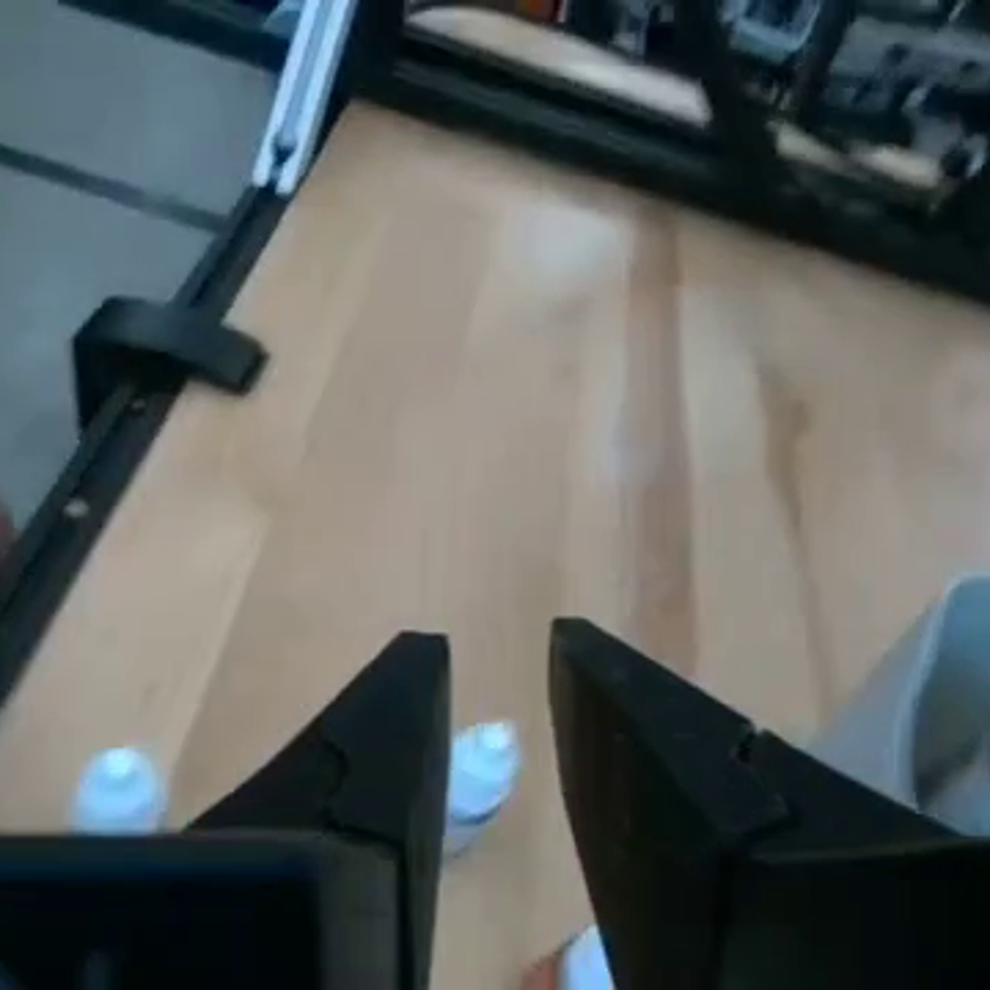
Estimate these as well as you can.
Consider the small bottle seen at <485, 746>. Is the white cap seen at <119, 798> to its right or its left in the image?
Left.

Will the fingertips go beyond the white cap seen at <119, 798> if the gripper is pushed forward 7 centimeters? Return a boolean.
True

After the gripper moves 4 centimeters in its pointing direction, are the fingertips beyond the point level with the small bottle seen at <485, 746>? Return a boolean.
False

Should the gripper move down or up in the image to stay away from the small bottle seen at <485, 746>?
Up.

